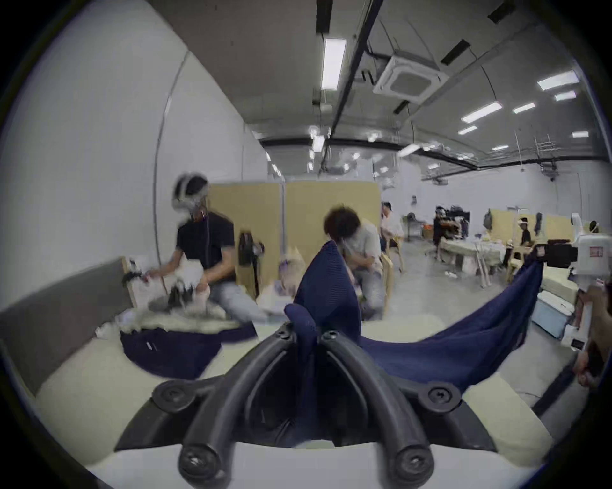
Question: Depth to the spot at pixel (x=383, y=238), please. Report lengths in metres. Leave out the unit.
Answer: 3.03

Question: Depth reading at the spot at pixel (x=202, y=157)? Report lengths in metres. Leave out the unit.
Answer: 1.85

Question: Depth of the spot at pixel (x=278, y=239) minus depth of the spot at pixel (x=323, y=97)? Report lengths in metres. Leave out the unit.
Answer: -3.11

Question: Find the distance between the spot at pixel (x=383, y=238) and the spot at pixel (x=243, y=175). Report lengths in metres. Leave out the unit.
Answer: 3.02

